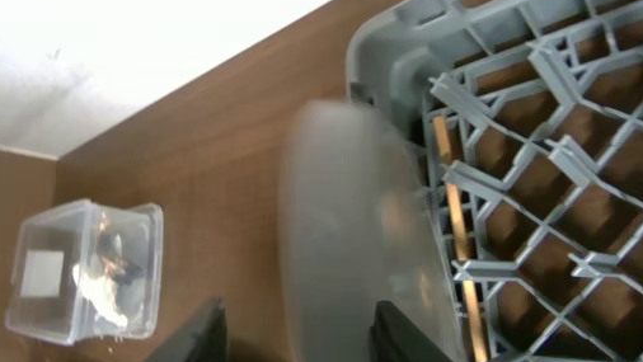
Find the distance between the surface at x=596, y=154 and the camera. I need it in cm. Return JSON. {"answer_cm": 26.0}
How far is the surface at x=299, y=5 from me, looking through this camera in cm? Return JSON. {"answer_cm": 45.7}
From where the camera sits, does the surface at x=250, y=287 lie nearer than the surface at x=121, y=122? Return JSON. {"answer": true}
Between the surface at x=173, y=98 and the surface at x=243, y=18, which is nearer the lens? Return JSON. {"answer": "surface at x=243, y=18"}
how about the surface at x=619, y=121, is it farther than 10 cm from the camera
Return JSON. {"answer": true}
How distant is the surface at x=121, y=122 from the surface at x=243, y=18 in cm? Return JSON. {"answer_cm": 41.3}
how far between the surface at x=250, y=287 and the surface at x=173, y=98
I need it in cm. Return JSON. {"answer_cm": 35.0}
